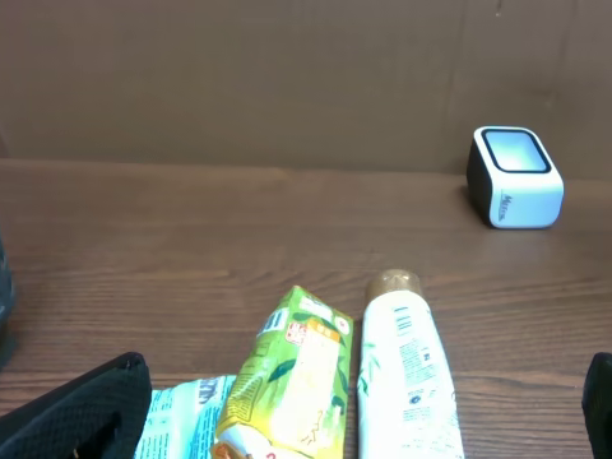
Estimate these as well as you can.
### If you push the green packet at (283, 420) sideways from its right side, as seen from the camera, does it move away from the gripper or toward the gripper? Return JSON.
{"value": "away from the gripper"}

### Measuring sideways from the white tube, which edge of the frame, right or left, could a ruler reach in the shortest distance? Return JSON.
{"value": "right"}

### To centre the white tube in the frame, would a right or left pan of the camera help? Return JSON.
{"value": "right"}

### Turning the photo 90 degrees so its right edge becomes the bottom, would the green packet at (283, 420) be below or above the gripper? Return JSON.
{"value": "above"}

